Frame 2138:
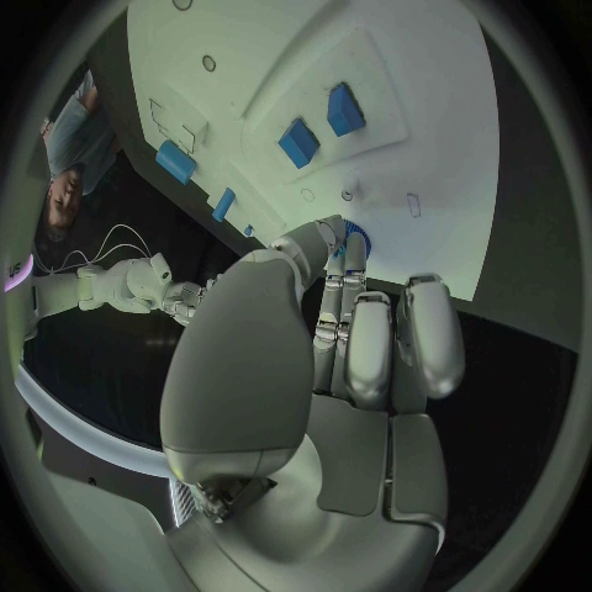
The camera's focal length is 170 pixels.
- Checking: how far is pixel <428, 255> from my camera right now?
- 13.2 centimeters
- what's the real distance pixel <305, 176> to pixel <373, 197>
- 6.5 centimeters
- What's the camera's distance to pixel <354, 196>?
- 13.2 centimeters
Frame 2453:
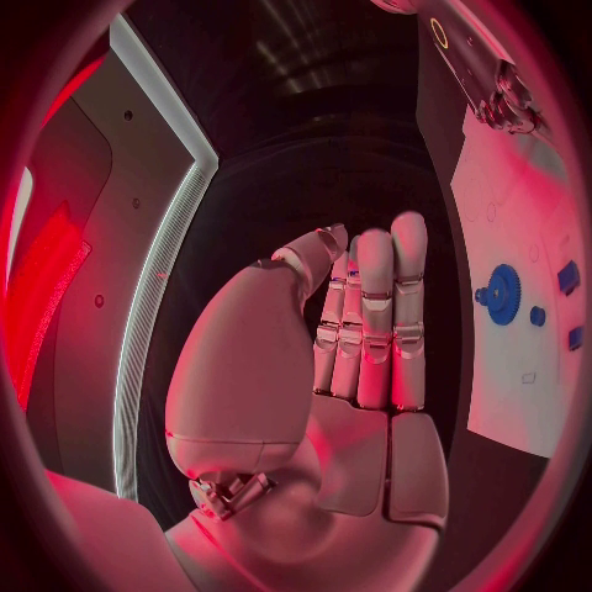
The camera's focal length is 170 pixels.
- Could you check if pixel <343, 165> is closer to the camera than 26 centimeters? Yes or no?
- no
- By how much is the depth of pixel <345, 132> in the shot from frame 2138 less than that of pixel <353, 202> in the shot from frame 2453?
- 52.2 centimeters
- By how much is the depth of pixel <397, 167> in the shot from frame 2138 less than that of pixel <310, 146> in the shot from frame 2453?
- 71.7 centimeters
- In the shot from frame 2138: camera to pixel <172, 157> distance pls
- 16.8 centimeters
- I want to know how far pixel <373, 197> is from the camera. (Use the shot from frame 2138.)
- 12.2 centimeters
